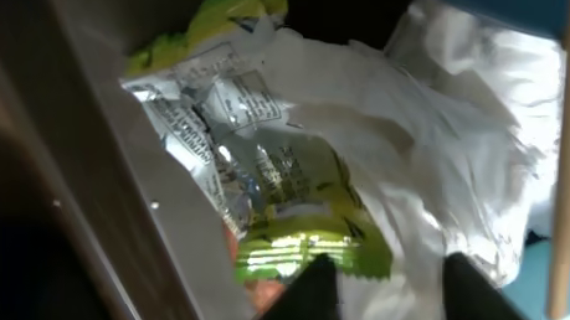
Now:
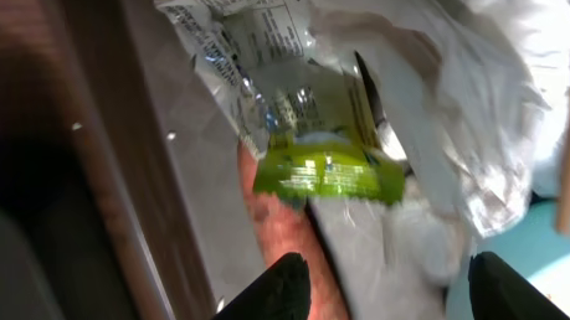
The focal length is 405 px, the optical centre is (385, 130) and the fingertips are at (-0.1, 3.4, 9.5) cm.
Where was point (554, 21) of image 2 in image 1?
[541, 71]
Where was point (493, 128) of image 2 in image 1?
[477, 202]
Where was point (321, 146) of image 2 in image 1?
[301, 222]
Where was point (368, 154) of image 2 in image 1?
[351, 223]
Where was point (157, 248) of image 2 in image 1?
[148, 315]
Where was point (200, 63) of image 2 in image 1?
[171, 142]
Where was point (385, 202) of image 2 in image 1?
[374, 276]
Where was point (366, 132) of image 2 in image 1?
[352, 191]
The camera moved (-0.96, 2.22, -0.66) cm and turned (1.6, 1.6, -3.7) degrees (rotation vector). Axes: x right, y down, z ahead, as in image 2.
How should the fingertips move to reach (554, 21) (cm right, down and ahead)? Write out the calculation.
Match in image 1: (541, 71)
Lens distortion: small
Corrected for the turn = (541, 71) rotated by (-1.6, -1.6, 3.7) degrees = (531, 93)
Parallax in y = 93 − 21 = 72 px
Pixels from centre = 93 − 130 = -37 px
Depth = (focal length × move down − pixels from centre × move ahead) ÷ parallax = (405 × 2.22 − (-37) × (-0.66)) ÷ 72 = (899.1 − 24.42) ÷ 72 = 874.68 ÷ 72 = 12.1 cm
Right of the camera = (x − centre x) × depth ÷ focal length = (554 − 385) × 12.1 ÷ 405 = 5.0 cm
Down from the camera = (y − centre y) × depth ÷ focal length = (21 − 130) × 12.1 ÷ 405 = -3.3 cm
Offset = (right, down, depth) − fingertips = (5.0, -3.3, 12.1) − (-0.1, 3.4, 9.5) = (5.1, -6.7, 2.6) cm
Is that point where the fingertips would close? no
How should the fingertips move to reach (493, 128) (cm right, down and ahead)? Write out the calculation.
Match in image 1: (477, 202)
Lens distortion: small
Corrected for the turn = (477, 202) rotated by (-1.6, -1.6, 3.7) degrees = (460, 219)
Parallax in y = 219 − 128 = 91 px
Pixels from centre = 219 − 130 = 89 px
Depth = (focal length × move down − pixels from centre × move ahead) ÷ parallax = (405 × 2.22 − 89 × (-0.66)) ÷ 91 = (899.1 − (-58.74)) ÷ 91 = 957.84 ÷ 91 = 10.5 cm
Right of the camera = (x − centre x) × depth ÷ focal length = (493 − 385) × 10.5 ÷ 405 = 2.8 cm
Down from the camera = (y − centre y) × depth ÷ focal length = (128 − 130) × 10.5 ÷ 405 = -0.1 cm
Offset = (right, down, depth) − fingertips = (2.8, -0.1, 10.5) − (-0.1, 3.4, 9.5) = (2.9, -3.5, 1.0) cm
Is that point where the fingertips would close? no
